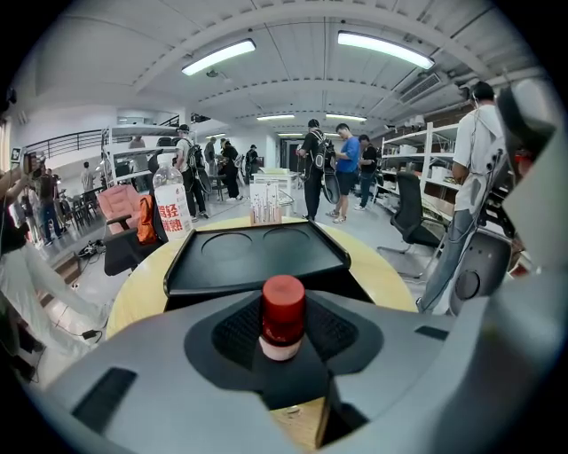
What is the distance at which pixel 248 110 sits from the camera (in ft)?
11.74

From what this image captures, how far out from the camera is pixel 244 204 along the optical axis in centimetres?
318.8

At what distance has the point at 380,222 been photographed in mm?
2433

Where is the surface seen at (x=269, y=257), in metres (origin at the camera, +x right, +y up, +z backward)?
(-0.021, -0.044, -0.190)

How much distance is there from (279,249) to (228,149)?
3669 millimetres

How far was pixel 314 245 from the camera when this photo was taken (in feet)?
0.72

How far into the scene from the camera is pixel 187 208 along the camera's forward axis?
264 mm

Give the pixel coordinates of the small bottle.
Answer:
(282, 320)

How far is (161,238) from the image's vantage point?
0.80 m

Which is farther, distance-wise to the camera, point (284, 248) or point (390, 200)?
point (390, 200)

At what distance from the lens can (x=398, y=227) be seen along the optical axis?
1.12m

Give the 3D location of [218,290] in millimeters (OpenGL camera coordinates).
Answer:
(-73, -71, -133)

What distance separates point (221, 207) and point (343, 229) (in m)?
2.64

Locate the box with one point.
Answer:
[258, 262]

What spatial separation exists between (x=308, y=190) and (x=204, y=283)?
190.5 centimetres

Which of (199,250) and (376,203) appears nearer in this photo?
(199,250)

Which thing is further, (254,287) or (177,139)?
(177,139)

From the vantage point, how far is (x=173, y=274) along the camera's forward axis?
0.13 meters

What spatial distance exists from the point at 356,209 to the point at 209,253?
348.0 cm
